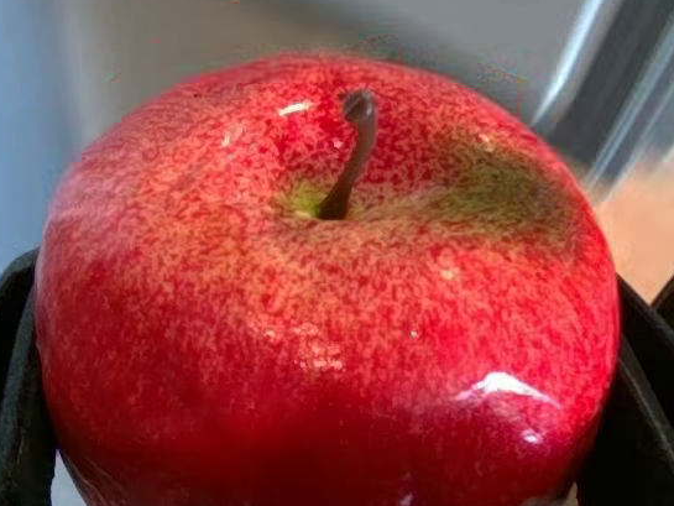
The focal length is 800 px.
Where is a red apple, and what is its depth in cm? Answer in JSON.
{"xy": [324, 379], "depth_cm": 7.1}
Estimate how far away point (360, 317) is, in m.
0.074
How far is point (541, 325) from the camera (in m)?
0.078
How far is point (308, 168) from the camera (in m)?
0.094
